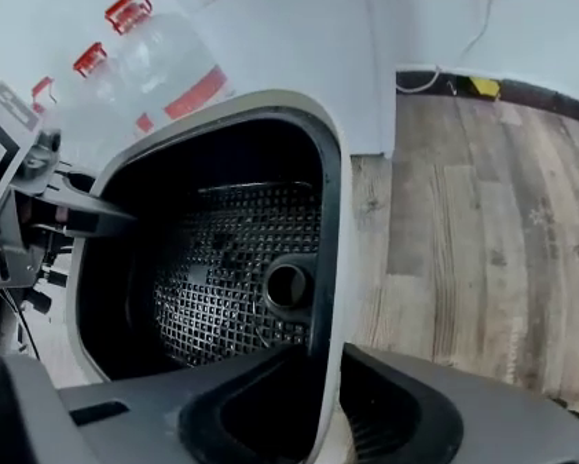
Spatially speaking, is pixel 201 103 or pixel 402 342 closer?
pixel 402 342

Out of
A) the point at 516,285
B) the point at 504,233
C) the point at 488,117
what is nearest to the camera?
the point at 516,285

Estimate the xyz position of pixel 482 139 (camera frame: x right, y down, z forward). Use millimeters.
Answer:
(473, -245, 367)

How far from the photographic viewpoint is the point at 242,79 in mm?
341

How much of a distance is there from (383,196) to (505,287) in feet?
1.027

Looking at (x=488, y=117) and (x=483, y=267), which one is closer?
(x=483, y=267)

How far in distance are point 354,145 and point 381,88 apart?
0.150 m

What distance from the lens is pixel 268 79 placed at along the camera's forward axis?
0.332 m

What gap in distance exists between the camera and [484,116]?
38.2cm

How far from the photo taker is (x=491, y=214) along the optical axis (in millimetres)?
308

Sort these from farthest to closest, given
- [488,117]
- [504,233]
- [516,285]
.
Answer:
[488,117] → [504,233] → [516,285]

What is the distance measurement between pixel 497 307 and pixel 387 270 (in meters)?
0.228

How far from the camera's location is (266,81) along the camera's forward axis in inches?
13.29

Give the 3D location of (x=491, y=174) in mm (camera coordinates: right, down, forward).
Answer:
(451, -141, 332)

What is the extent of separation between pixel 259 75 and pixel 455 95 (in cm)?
56.5

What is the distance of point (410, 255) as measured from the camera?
0.353m

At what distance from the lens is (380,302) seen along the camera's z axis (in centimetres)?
34.6

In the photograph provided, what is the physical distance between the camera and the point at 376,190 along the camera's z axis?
429mm

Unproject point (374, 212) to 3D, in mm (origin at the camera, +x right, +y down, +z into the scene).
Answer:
(179, -42, 413)

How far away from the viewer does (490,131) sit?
0.363 meters

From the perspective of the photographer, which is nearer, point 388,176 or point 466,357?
point 466,357

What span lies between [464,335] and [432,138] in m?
0.456

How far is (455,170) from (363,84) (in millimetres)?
285
